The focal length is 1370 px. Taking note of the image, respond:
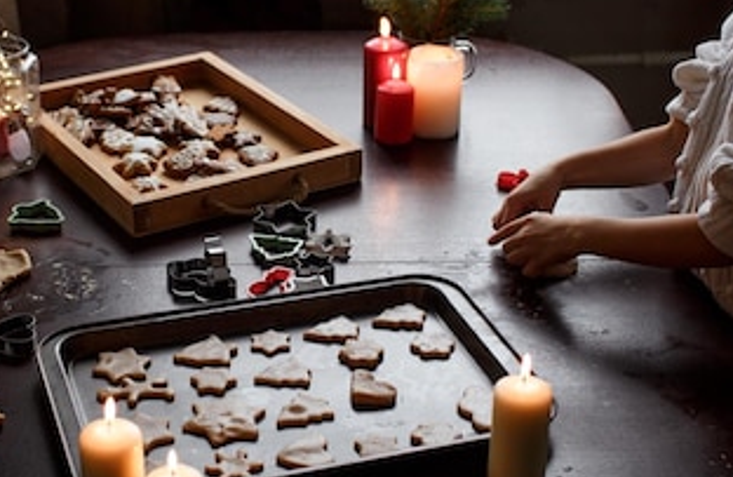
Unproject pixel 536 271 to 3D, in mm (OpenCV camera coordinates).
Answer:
(191, 37, 1574)

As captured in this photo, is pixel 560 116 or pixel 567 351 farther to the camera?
pixel 560 116

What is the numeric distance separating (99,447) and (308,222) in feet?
1.97

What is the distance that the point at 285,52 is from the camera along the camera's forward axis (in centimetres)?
215

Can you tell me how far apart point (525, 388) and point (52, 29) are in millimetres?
1530

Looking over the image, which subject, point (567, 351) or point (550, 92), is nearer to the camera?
point (567, 351)

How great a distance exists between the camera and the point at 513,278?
5.17 feet

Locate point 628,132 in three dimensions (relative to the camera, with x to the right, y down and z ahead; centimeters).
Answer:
(36, -15, 192)

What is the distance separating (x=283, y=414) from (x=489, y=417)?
0.65 feet

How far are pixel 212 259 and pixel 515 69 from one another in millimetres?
758

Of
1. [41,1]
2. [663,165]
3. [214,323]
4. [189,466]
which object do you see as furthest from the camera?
[41,1]

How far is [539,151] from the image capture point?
1862 millimetres

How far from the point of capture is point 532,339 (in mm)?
1470

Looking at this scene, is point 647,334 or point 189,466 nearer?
point 189,466

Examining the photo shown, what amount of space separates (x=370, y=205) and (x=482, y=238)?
0.16 meters

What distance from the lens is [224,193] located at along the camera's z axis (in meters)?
1.68

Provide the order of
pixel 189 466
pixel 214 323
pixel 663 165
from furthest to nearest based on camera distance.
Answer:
1. pixel 663 165
2. pixel 214 323
3. pixel 189 466

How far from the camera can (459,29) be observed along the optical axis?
1.95 metres

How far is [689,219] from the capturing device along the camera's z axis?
1.55 meters

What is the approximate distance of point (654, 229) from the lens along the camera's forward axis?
1565 mm

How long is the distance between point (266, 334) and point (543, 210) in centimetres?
42

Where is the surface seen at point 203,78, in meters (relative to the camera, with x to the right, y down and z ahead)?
(-0.25, -0.24, 2.04)

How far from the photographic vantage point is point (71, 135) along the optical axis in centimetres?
181
